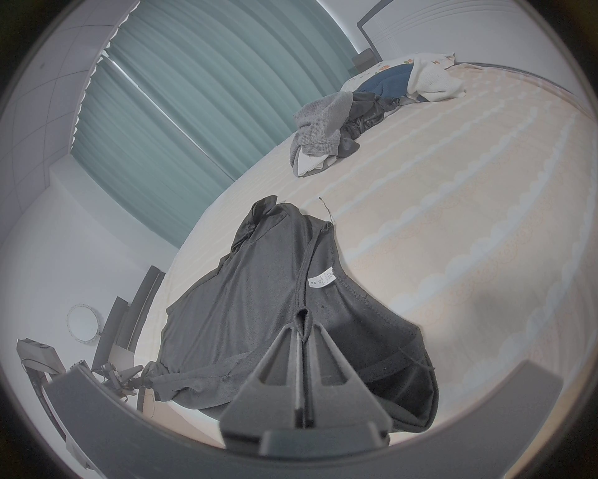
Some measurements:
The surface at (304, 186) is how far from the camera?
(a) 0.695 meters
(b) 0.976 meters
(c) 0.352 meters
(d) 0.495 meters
c
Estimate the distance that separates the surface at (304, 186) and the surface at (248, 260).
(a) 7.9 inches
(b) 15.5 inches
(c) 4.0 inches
a
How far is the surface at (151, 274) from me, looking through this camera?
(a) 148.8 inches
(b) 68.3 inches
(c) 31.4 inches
b
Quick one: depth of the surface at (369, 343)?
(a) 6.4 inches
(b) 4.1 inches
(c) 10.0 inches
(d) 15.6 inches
b
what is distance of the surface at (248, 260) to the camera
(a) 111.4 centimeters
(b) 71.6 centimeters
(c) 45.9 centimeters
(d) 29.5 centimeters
d
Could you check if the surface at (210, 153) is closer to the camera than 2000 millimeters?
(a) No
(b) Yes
b
